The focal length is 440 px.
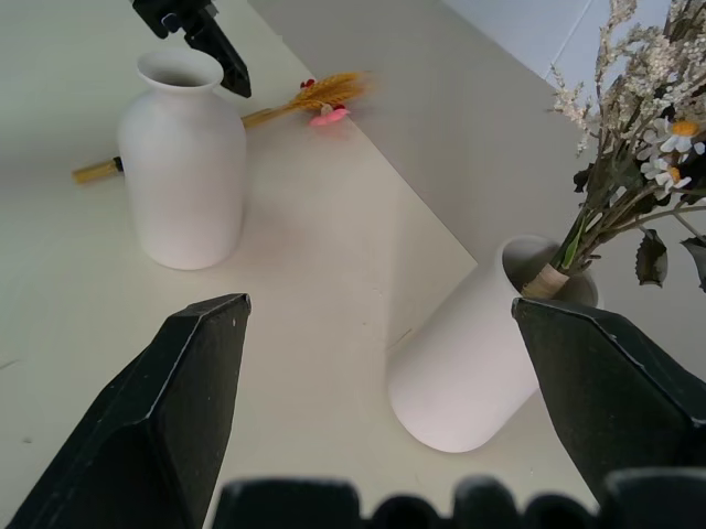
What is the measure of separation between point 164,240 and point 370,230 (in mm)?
178

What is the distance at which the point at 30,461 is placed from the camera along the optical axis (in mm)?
229

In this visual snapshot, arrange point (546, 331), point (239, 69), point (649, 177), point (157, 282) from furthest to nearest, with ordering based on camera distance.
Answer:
point (239, 69) → point (157, 282) → point (649, 177) → point (546, 331)

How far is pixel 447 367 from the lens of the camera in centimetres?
24.8

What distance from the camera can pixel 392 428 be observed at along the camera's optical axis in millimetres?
291

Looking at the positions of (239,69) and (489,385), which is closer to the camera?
(489,385)

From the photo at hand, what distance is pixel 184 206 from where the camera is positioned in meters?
0.282

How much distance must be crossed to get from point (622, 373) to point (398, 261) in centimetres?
32.1

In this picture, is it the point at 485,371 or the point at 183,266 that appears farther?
the point at 183,266

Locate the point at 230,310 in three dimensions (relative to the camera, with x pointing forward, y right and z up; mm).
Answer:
(90, -24, -10)

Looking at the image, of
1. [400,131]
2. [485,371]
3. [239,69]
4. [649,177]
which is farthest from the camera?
[400,131]

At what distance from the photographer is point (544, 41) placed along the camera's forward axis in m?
0.686

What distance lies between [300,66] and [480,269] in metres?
0.436

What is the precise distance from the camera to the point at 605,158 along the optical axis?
0.612 ft

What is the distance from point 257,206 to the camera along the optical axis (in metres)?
0.388

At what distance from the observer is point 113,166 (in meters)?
0.362

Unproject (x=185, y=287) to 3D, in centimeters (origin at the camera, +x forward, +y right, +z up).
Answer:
(32.0, -11.9, -1.8)

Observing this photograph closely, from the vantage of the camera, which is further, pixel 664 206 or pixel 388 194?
pixel 388 194

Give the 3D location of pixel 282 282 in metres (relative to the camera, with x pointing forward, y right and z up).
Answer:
(0.344, -0.052, -0.015)

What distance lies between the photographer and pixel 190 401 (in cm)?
6.7

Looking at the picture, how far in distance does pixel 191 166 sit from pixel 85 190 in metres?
0.153

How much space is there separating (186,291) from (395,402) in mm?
169

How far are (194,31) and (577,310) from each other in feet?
1.276
